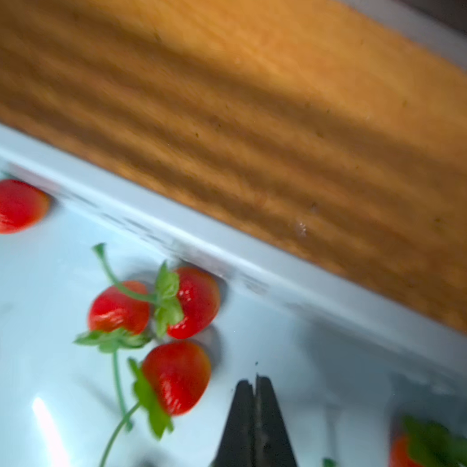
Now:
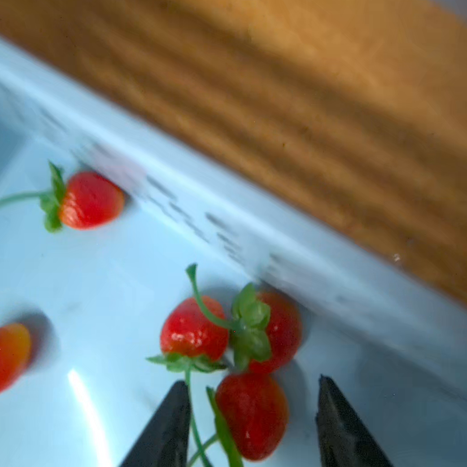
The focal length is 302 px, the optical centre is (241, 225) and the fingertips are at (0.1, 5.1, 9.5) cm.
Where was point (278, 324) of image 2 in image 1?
[192, 291]
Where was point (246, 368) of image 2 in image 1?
[166, 336]
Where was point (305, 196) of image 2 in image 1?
[219, 179]
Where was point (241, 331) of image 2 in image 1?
[158, 303]
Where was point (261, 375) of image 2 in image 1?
[182, 342]
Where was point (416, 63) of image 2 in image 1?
[309, 49]
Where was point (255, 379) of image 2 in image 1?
[174, 344]
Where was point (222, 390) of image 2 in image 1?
[147, 361]
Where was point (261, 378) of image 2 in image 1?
[181, 342]
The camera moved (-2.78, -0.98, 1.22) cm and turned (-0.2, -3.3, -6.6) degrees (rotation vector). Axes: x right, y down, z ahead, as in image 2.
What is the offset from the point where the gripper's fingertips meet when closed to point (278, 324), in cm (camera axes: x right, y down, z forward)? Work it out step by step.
Match in image 1: (192, 291)
Lens distortion: small
With the camera's turn undone = (192, 291) rotated by (0.2, 3.3, 6.6) degrees = (203, 284)
Disparity in x = 203 - 278 = -75 px
Pixels from centre = 203 - 241 = -38 px
Depth = (focal length * move right - pixels from centre * move ahead) / disparity = (302 * (-2.78) - (-38) * 1.22) / (-75) = (-839.56 - (-46.36)) / (-75) = -793.2 / (-75) = 10.6 cm
Right of the camera ≈ 1.3 cm
Down from the camera ≈ 3.2 cm
From the fingertips = (right, down, depth) - fingertips = (1.3, 3.2, 10.6) - (0.1, 5.1, 9.5) = (1.2, -1.9, 1.1) cm
If I closed now, would that point be between the fingertips? no
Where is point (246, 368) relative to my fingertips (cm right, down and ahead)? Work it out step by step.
Match in image 1: (166, 336)
Lens distortion: small
With the camera's turn undone = (166, 336) rotated by (0.2, 3.3, 6.6) degrees = (172, 325)
Disparity in x = 172 - 246 = -74 px
Pixels from centre = 172 - 241 = -69 px
Depth = (focal length * move right - pixels from centre * move ahead) / disparity = (302 * (-2.78) - (-69) * 1.22) / (-74) = (-839.56 - (-84.18)) / (-74) = -755.38 / (-74) = 10.2 cm
Right of the camera ≈ 0.2 cm
Down from the camera ≈ 4.5 cm
From the fingertips = (right, down, depth) - fingertips = (0.2, 4.5, 10.2) - (0.1, 5.1, 9.5) = (0.1, -0.6, 0.7) cm
If I closed now, would that point be between the fingertips? maybe
